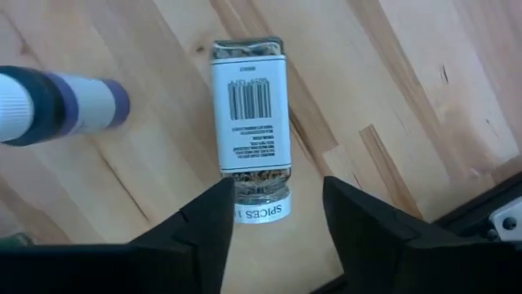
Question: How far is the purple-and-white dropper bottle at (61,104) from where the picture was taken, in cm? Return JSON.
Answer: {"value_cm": 12.1}

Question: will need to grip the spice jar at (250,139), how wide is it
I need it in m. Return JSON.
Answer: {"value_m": 0.042}

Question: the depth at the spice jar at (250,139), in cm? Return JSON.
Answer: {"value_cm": 15.0}

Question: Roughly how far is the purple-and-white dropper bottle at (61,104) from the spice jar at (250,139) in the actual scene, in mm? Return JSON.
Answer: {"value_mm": 92}

